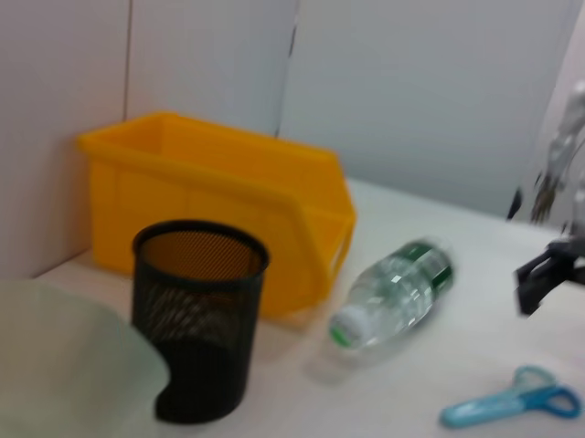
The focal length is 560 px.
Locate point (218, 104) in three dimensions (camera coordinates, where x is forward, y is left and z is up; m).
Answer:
(0.685, 0.083, 0.144)

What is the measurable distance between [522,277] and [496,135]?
0.44 m

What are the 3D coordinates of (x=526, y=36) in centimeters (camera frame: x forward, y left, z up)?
(77.4, -32.9, 25.6)

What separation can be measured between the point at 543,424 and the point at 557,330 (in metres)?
0.15

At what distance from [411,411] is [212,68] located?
0.43 meters

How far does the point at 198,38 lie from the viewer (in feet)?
1.95

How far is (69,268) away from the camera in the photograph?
0.49 metres

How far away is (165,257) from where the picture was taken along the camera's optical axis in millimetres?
366

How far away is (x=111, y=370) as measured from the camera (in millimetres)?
318

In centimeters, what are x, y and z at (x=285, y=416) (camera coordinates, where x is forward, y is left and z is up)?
(36.4, 0.1, -12.8)

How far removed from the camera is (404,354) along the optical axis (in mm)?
449

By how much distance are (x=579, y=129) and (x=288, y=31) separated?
1.54 metres

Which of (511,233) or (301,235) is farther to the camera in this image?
(511,233)

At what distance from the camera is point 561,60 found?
0.79m

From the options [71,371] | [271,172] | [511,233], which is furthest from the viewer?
[511,233]

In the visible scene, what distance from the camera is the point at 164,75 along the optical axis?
553 mm

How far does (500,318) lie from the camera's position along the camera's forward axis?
52.6 cm

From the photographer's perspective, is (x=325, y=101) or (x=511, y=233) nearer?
(x=511, y=233)

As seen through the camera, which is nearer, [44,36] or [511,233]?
[44,36]

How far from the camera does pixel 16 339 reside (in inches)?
13.41

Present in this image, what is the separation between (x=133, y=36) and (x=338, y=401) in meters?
0.35

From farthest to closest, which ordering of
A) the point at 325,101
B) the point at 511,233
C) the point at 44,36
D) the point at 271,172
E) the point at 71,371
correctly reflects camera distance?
the point at 325,101 → the point at 511,233 → the point at 271,172 → the point at 44,36 → the point at 71,371

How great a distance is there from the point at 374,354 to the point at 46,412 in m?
0.24
